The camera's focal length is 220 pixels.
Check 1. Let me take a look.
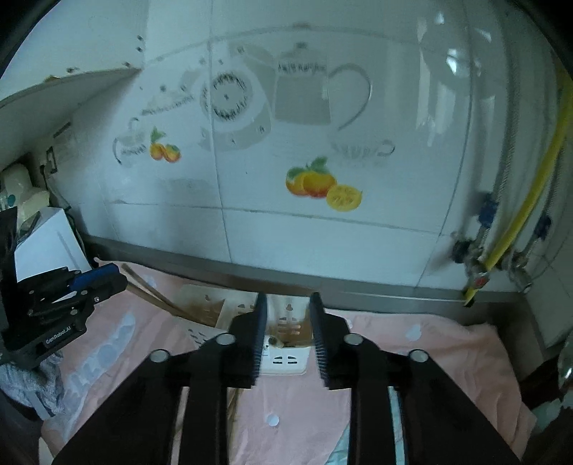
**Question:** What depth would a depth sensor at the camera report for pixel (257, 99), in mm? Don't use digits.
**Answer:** two hundred twenty-two millimetres

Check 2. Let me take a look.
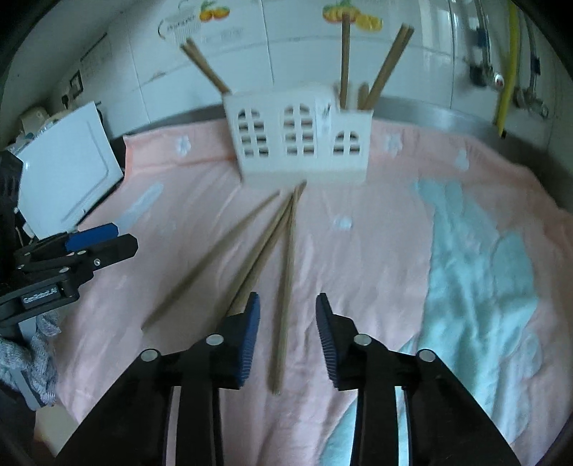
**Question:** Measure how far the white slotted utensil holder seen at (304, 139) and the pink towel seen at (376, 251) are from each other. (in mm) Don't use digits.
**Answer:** one hundred sixty-three millimetres

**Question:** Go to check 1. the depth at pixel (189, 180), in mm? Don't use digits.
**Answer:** three hundred five millimetres

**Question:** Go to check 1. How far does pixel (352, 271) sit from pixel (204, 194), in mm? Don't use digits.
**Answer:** two hundred sixty-three millimetres

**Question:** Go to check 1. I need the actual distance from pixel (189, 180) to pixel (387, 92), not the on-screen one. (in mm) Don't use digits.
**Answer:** two hundred ninety-five millimetres

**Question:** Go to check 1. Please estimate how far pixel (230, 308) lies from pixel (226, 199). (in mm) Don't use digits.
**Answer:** one hundred fifty-nine millimetres

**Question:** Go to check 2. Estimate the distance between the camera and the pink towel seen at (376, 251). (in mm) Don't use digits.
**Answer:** two hundred eleven millimetres

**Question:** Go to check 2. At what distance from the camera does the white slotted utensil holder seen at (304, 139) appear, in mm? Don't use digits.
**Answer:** two hundred sixty millimetres

